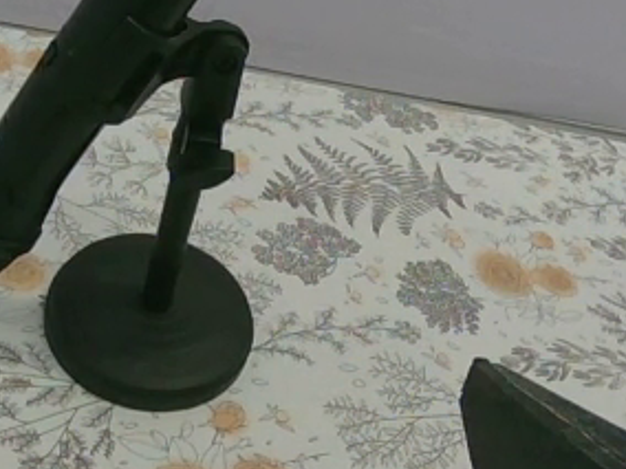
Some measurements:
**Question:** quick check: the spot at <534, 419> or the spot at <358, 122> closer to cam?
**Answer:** The spot at <534, 419>.

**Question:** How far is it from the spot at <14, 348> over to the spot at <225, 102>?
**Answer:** 17.9 centimetres.

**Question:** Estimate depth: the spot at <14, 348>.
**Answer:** 43.4 centimetres.

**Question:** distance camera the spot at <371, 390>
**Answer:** 49.0 centimetres.

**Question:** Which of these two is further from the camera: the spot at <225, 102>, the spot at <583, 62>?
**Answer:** The spot at <583, 62>.

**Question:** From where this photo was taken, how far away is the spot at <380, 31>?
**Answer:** 70.0 centimetres.

